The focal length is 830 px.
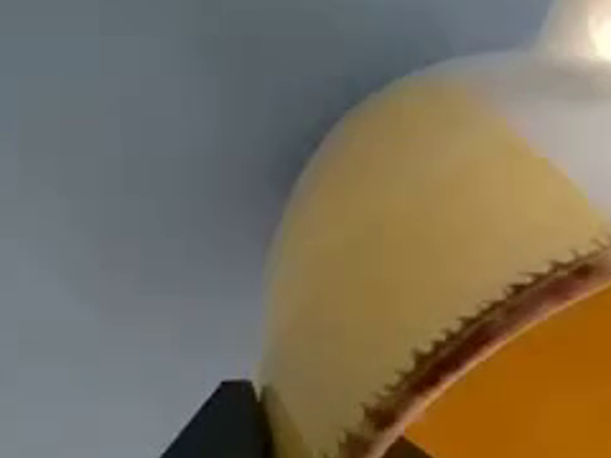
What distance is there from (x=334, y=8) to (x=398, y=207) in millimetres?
84

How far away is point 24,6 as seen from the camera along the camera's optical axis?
6.06 inches

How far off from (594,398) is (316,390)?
61 mm

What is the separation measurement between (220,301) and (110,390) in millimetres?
35

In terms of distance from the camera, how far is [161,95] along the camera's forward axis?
0.167 meters

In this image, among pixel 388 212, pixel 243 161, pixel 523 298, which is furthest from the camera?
pixel 243 161

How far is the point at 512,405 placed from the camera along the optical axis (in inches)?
4.98

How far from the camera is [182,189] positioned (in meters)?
0.176

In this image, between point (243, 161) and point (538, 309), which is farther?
point (243, 161)

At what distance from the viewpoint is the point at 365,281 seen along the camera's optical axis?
8.8 cm

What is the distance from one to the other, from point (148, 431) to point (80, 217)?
0.059 m

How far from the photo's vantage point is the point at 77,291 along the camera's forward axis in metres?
0.179

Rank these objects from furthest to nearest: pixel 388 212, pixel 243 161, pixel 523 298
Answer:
pixel 243 161, pixel 388 212, pixel 523 298

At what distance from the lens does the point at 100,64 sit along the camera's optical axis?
0.162m

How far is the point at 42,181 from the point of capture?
16.8cm

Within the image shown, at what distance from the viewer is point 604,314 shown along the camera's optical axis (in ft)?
0.416

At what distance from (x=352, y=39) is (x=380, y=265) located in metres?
0.093

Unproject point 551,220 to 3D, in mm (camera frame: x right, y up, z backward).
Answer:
(22, 1, -77)

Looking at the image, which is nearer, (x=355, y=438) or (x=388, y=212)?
(x=355, y=438)

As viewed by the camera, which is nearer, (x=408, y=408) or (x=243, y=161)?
(x=408, y=408)

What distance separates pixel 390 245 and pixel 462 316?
0.019 metres

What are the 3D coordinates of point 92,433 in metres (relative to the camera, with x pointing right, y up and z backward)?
(-0.052, -0.050, -0.196)

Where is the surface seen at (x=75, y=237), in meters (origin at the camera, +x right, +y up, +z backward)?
(-0.050, -0.002, -0.174)
